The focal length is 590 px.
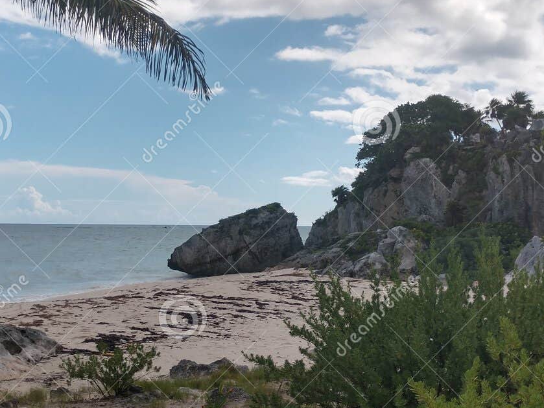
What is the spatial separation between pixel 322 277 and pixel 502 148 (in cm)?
1523

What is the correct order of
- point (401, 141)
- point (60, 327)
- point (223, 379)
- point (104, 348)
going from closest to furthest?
point (223, 379) → point (104, 348) → point (60, 327) → point (401, 141)

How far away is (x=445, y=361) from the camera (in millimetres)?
4293

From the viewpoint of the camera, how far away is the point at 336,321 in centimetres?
497

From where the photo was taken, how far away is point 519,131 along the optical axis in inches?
1456

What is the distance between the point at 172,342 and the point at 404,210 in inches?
1064

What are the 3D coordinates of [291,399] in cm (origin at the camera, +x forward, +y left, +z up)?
(650, -22, -219)

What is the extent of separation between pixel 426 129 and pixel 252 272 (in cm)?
1527

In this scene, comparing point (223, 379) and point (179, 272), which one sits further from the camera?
point (179, 272)

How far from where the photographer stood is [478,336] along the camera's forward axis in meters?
4.51

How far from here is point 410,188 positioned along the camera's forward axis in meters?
38.1

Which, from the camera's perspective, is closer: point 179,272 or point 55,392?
point 55,392

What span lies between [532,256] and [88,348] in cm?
1438

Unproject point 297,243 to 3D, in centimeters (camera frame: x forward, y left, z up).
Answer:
(4179, -181, -284)

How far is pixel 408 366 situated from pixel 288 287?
785 inches

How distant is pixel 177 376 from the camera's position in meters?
9.67

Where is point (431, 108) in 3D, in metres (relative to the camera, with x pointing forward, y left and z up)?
(42.80, -11.50, 6.82)

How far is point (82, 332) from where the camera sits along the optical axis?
14.6 meters

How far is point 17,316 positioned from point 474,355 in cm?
1598

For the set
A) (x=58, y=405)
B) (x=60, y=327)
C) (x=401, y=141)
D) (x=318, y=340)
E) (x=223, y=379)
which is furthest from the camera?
(x=401, y=141)

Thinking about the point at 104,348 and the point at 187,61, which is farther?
the point at 104,348

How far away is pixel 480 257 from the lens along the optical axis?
17.3 ft

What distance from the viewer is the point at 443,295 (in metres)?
4.77
